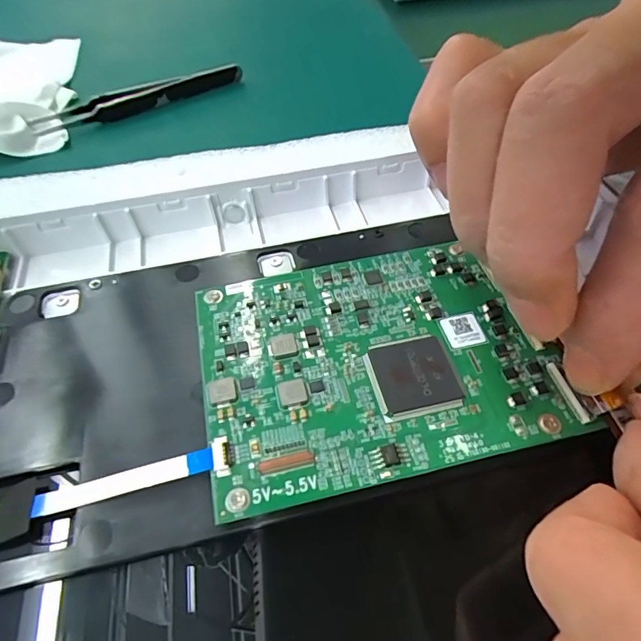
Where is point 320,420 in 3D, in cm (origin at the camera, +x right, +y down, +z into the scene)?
(0.0, 2.5, 11.5)

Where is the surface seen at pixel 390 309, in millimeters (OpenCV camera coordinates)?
(20, -3, 135)

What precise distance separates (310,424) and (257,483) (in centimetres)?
1.8

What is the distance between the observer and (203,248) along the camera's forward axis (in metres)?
0.180

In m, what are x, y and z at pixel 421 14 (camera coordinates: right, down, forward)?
(0.099, -0.298, 0.452)

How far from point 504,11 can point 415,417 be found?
503mm

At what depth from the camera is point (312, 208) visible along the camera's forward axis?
179 mm

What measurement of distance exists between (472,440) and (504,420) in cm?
1.0

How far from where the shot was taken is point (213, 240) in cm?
17.8

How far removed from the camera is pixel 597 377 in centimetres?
10.8

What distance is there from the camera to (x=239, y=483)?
0.106 meters

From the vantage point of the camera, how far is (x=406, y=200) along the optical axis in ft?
0.614

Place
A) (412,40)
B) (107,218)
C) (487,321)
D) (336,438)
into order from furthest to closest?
(412,40), (107,218), (487,321), (336,438)

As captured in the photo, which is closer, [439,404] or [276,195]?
[439,404]

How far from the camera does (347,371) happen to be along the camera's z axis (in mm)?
123

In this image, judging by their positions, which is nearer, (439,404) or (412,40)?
(439,404)

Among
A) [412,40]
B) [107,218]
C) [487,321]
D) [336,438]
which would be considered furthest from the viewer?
[412,40]

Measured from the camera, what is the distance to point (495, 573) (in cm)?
12.2

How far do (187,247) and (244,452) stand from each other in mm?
97

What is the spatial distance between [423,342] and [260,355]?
0.147ft

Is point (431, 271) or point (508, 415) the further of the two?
point (431, 271)

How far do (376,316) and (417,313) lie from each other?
0.012 metres

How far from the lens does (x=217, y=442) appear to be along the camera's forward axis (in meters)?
0.111
